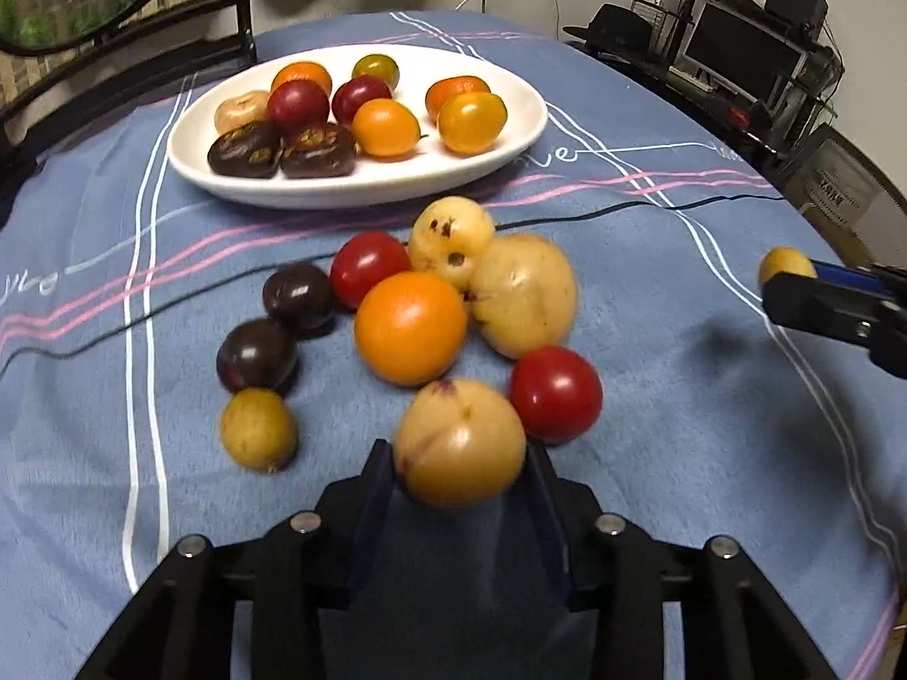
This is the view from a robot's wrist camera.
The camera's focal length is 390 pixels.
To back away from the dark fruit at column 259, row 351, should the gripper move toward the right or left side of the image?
Right

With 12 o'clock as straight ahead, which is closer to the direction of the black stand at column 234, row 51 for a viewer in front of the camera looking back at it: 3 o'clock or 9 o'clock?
3 o'clock

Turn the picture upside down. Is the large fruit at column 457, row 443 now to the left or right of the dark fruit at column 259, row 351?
Left

